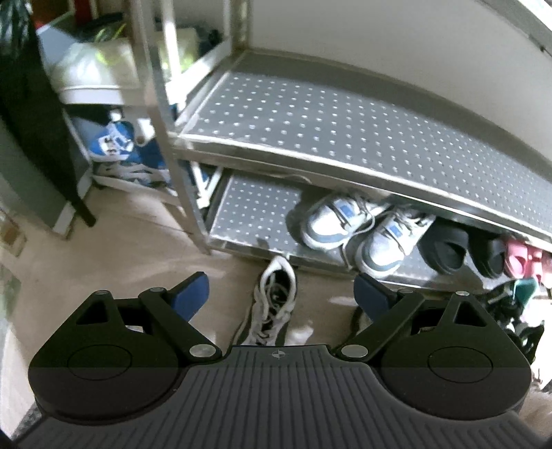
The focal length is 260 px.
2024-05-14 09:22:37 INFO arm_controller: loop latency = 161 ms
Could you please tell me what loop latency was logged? The logged loop latency was 161 ms.
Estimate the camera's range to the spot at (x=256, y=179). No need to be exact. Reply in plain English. Along the camera's viewing axis, the spot at (x=256, y=179) is 60 centimetres out.
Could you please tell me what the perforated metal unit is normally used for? It is normally used for storing things on its shelves.
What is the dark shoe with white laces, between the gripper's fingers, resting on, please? The floor.
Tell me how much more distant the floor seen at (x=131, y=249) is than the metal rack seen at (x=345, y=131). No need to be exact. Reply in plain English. Along the depth axis, the floor seen at (x=131, y=249) lies beyond the metal rack seen at (x=345, y=131) by 22 centimetres.
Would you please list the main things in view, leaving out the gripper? Metal shelves, sneakers, dark and pink footwear, and the floor.
